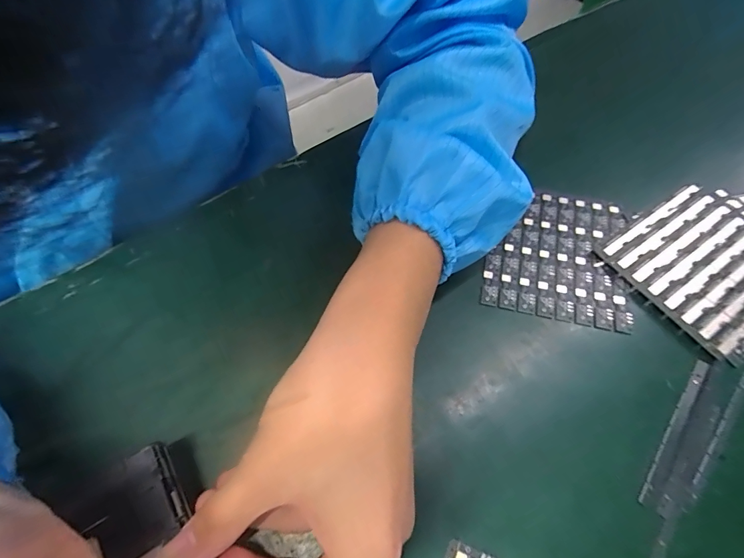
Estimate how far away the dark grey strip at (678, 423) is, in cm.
22.3
